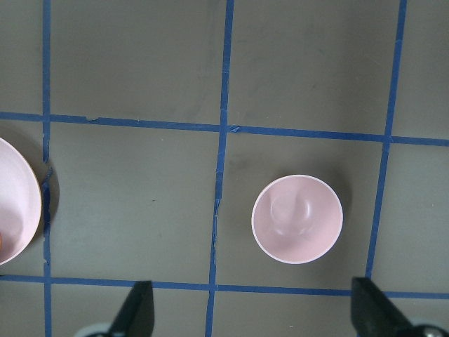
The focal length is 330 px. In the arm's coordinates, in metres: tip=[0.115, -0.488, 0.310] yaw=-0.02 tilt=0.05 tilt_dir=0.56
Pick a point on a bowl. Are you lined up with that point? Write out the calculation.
Bowl: at (298, 218)
Going straight down, the gripper lands at: (227, 193)
Gap right in the picture ≈ 0.103 m
Gap up in the picture ≈ -0.040 m
Picture right, in the arm's axes = (cos(yaw), sin(yaw)) = (cos(-0.02), sin(-0.02)) = (1.000, -0.020)
Picture up, in the arm's axes = (-sin(yaw), cos(yaw)) = (0.020, 1.000)
Move = gap right · picture right + gap up · picture up = 0.103 · (1.000, -0.020) + (-0.040) · (0.020, 1.000) = (0.102, -0.042) m
New position = tip + move = (0.115, -0.488) + (0.102, -0.042) = (0.217, -0.530) m
Length of the move = √(0.102² + (-0.042)²) = 0.110 m
Lined up (within 0.02 m)? 0.110 ≥ 0.02, so no
